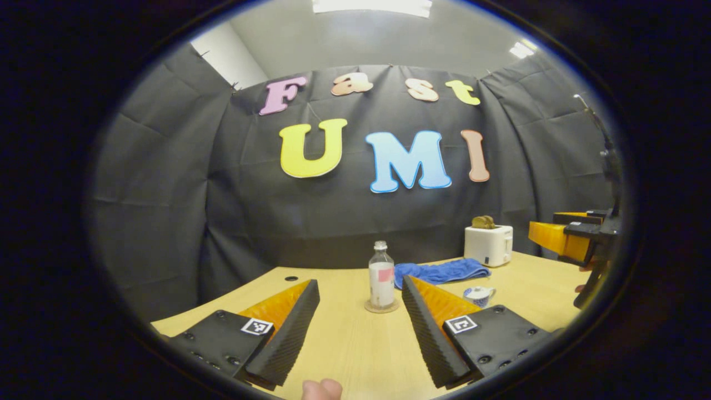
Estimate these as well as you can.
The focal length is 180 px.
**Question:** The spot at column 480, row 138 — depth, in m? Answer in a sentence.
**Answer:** Seen from the camera, the spot at column 480, row 138 lies at a depth of 0.736 m.

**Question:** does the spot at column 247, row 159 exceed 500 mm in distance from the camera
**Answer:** yes

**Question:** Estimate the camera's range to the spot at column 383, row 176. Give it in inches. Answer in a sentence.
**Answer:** The estimated depth of the spot at column 383, row 176 from the camera is 29.8 in.

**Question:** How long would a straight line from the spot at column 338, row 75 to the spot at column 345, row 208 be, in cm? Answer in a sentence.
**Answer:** The spot at column 338, row 75 and the spot at column 345, row 208 sit about 93.0 cm from each other.

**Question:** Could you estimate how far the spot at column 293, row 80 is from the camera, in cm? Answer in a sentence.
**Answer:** The spot at column 293, row 80 lies at roughly 83.6 cm from the camera.

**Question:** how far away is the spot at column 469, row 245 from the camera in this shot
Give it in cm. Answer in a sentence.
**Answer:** The range from the camera to the spot at column 469, row 245 is 64.3 cm.

